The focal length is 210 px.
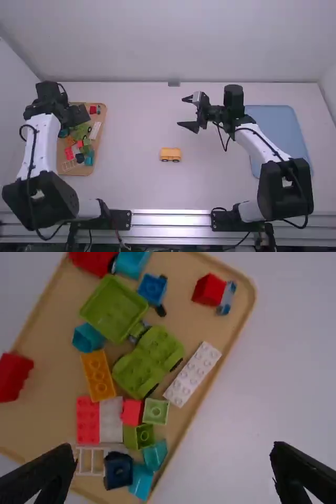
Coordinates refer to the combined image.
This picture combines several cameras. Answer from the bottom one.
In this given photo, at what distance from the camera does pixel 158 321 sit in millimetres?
292

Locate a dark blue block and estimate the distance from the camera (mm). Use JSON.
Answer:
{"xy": [118, 470], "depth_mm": 243}

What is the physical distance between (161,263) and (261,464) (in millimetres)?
326

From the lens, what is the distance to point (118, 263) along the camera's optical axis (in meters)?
0.271

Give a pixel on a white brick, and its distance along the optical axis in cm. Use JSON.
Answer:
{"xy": [193, 374], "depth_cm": 28.5}

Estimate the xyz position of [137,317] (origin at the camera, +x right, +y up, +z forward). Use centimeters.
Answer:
(-4.2, 7.5, 24.8)

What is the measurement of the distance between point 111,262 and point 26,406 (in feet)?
0.762

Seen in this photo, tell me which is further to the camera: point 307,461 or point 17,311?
point 17,311

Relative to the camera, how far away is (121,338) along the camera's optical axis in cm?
25.3

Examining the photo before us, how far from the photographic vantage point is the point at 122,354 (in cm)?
29.0

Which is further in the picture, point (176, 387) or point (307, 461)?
point (176, 387)

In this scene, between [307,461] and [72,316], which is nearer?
[307,461]

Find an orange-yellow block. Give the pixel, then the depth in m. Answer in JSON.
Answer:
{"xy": [97, 374], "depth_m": 0.270}

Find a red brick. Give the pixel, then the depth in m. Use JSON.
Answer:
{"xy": [13, 377], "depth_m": 0.266}

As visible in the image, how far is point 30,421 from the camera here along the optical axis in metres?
0.289

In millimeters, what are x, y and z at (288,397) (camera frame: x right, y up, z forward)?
(170, -26, 298)

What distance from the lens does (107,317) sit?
0.253m

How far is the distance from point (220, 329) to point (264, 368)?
88 mm

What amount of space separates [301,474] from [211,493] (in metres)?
0.258

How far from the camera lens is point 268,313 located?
29.9 cm

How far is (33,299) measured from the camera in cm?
29.1
